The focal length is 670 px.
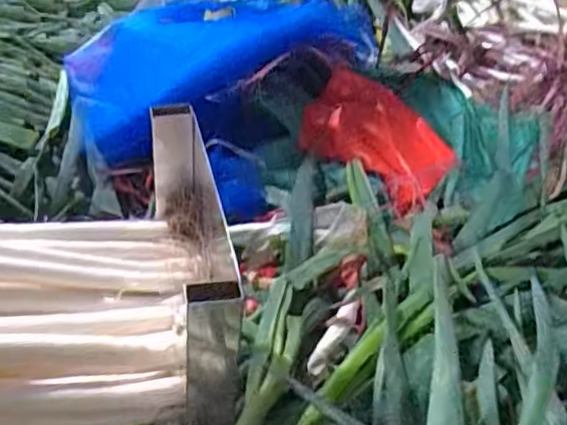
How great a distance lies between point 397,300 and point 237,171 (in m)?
0.318

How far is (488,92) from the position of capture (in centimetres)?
113.0

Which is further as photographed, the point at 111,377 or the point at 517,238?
the point at 517,238

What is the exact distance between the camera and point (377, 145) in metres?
0.984

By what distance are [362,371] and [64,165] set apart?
567mm

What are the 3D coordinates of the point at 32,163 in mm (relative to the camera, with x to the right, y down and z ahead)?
(-375, -73, 980)

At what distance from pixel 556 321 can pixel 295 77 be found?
48.6cm

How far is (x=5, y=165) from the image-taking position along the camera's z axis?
0.978 metres

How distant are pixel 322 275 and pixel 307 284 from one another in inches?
0.85

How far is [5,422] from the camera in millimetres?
516

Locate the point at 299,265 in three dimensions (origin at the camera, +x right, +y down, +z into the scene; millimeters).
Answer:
(19, 66, 854)

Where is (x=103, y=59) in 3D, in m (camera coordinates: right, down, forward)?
(-0.323, -0.275, 1.185)

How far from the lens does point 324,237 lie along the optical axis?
865mm

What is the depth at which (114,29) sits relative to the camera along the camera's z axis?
4.132 ft

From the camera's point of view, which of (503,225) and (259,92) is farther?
(259,92)

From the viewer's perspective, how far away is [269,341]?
778 mm

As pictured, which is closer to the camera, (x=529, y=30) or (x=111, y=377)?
(x=111, y=377)

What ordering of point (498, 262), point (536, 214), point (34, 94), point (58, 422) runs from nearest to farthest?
1. point (58, 422)
2. point (498, 262)
3. point (536, 214)
4. point (34, 94)

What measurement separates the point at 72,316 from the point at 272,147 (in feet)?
1.641

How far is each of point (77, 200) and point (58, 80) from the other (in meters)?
0.280

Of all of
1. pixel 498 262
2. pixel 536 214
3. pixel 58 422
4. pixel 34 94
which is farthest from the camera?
pixel 34 94

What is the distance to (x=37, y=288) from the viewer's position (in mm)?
602

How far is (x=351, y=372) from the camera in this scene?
0.674 metres
